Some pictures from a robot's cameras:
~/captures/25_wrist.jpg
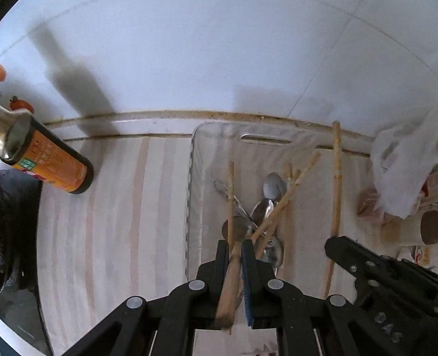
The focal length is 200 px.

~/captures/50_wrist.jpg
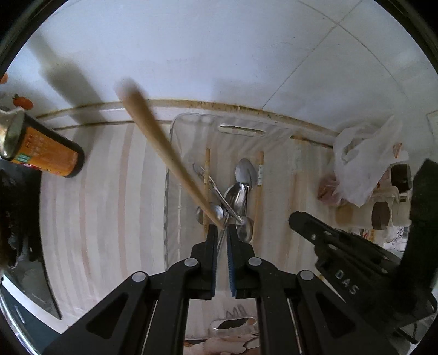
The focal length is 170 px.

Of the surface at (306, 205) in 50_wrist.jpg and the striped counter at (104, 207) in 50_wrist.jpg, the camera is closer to the striped counter at (104, 207) in 50_wrist.jpg.
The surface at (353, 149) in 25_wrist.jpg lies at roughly 307 millimeters from the camera.
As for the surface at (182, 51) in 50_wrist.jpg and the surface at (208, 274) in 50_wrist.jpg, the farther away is the surface at (182, 51) in 50_wrist.jpg.
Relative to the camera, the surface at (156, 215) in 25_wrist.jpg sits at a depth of 275 millimeters.
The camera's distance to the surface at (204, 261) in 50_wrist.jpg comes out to 81 millimeters.
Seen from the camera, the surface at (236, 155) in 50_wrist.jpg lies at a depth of 276 millimeters.
